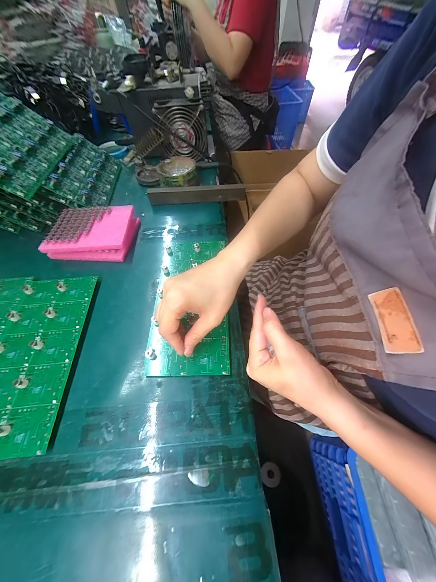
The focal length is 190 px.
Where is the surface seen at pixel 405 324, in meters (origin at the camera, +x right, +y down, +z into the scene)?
(0.139, 0.025, 0.141)

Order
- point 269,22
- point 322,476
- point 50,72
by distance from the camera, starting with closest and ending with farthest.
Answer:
point 50,72 → point 322,476 → point 269,22

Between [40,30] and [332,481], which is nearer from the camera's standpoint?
[332,481]

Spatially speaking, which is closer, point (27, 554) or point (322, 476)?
point (27, 554)

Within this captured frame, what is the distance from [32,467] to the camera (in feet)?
0.641

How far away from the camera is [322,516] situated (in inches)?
26.11

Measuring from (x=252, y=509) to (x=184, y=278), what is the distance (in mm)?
229

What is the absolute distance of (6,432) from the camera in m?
0.203

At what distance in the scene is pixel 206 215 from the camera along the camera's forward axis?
1.362ft

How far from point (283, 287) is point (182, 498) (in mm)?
301

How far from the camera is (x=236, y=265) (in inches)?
8.59

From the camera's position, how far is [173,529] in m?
0.170

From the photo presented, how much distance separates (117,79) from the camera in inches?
24.88

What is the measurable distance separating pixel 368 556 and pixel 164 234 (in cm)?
92.0

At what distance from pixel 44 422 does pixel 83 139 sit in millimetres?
582

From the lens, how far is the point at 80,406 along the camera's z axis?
22.5 centimetres

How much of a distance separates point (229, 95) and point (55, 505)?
135.1 cm

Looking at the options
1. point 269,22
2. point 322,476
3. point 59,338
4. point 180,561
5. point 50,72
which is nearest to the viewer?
point 180,561

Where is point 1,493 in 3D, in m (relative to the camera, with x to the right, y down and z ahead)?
(-0.212, 0.197, 0.186)

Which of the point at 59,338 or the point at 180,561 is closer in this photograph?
the point at 180,561

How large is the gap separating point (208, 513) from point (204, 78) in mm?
1220

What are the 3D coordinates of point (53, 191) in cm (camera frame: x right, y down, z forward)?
(-31.1, -18.8, 35.9)

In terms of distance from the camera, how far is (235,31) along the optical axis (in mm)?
678
